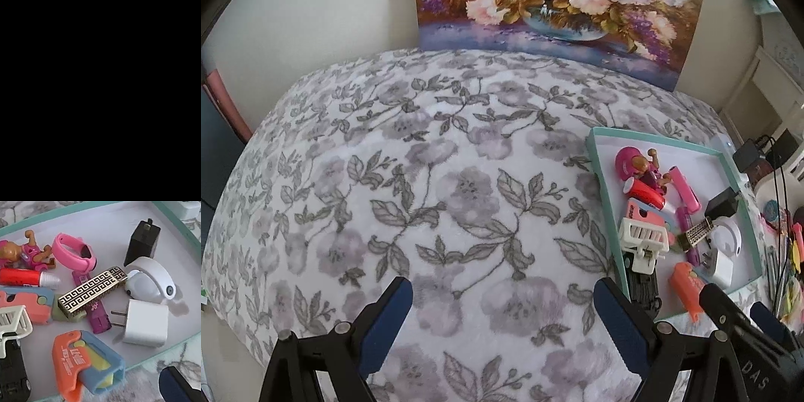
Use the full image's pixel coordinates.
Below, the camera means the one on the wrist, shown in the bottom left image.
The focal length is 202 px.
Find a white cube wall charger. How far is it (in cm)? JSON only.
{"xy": [145, 326], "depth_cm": 18.2}
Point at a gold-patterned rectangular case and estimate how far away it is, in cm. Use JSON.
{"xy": [93, 290], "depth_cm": 20.3}
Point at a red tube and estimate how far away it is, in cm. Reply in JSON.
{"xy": [24, 277], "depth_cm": 22.2}
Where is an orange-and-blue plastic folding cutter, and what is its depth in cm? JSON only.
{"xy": [87, 365], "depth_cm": 15.3}
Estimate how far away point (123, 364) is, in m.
0.148
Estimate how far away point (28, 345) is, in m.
0.212
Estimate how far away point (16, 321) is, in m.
0.180
